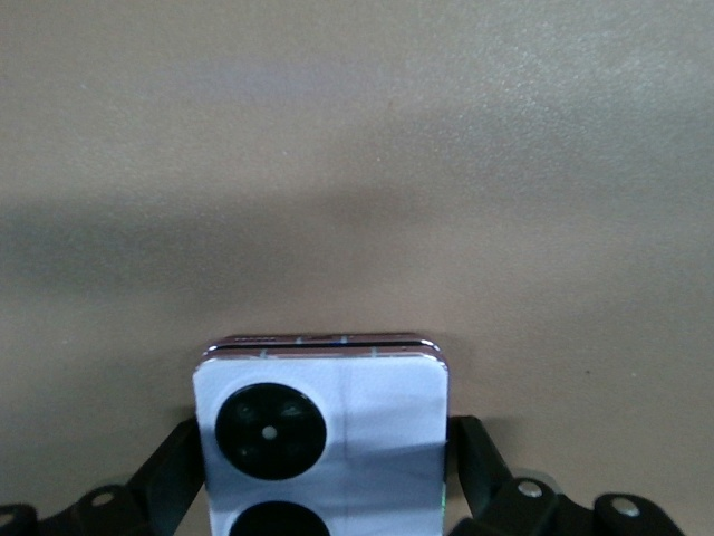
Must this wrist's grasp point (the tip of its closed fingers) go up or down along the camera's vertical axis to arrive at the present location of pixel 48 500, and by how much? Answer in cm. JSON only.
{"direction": "down", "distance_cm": 2.0}

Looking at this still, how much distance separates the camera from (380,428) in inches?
4.81

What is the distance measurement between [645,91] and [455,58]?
0.053m

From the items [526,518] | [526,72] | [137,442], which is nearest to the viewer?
[526,518]

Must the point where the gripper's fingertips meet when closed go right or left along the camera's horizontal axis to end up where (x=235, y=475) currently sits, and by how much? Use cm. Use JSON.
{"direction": "left", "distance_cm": 2.5}

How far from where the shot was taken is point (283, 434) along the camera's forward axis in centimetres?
12.0

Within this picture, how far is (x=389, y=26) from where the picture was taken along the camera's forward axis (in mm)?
113

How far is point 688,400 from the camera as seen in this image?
0.138 metres

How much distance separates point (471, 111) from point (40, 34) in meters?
0.117

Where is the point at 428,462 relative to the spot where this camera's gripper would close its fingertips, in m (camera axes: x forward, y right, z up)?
(-0.039, 0.031, 0.004)

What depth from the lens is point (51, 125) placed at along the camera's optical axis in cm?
11.9

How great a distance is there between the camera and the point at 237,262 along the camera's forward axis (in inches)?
5.05

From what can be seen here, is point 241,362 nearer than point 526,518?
No

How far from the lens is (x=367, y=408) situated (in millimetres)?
121

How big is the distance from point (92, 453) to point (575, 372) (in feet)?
0.529

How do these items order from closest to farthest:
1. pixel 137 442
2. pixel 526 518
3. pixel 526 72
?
pixel 526 518, pixel 526 72, pixel 137 442

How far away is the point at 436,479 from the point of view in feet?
0.414

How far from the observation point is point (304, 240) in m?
0.127

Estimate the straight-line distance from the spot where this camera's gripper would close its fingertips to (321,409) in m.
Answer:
0.048

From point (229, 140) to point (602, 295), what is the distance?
4.68 inches

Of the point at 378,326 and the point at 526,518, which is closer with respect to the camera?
the point at 526,518

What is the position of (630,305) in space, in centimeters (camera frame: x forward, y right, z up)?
(13.1, 8.3, -1.1)

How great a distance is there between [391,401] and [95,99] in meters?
0.117

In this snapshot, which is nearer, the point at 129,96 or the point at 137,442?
the point at 129,96

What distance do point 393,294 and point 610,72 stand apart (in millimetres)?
85

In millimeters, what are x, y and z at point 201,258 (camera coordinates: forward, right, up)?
(128, -47, 3)

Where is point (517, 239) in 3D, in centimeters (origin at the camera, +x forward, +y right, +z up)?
(12.6, 4.6, 0.9)
